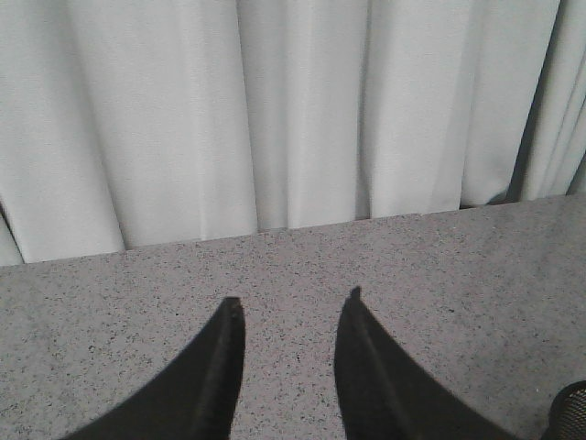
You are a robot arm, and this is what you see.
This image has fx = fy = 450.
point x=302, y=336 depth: 43.6 centimetres
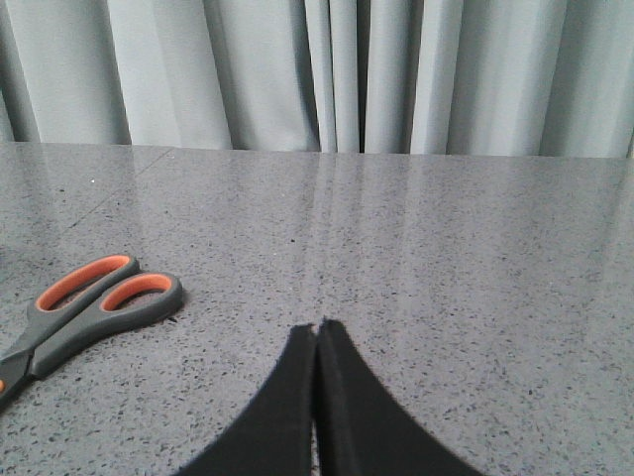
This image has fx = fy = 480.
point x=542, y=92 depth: 56.4 centimetres
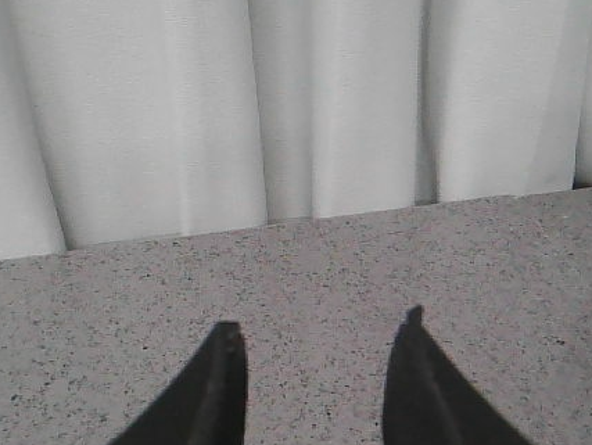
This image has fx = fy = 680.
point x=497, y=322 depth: 48.5 centimetres
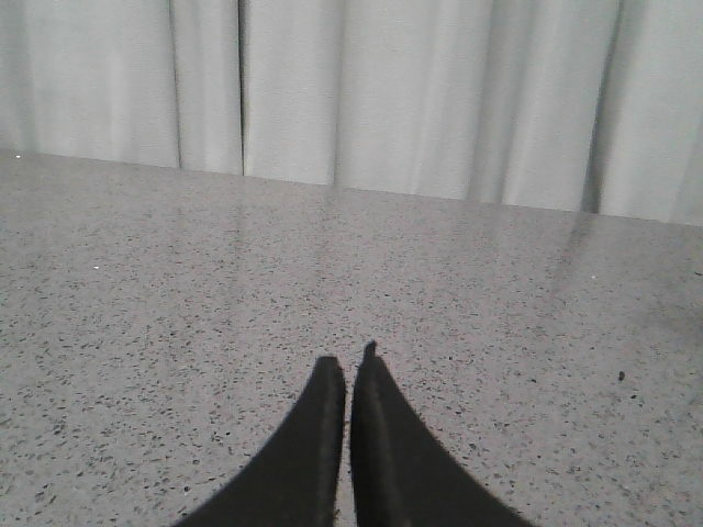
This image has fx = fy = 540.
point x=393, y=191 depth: 65.6 centimetres
